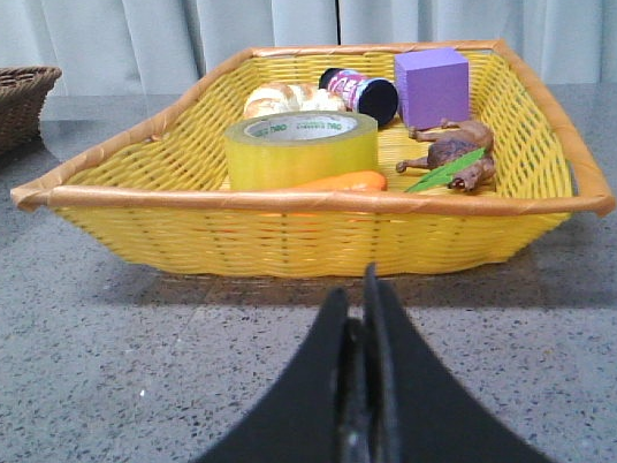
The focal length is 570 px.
Question: Suppose someone at the camera is told the bread roll near <280, 98> is rightward of the purple block near <431, 88>. Were they told the truth?
Answer: No

Question: If a sheet were pulled sideways across the picture so it covered the purple block near <431, 88> before the tape near <302, 149>, which side would it come from, right or left?
Answer: Right

Question: If I widen the canvas only on the side opposite where the bread roll near <280, 98> lies relative to the gripper, do I extend the right or left edge?
Answer: Right

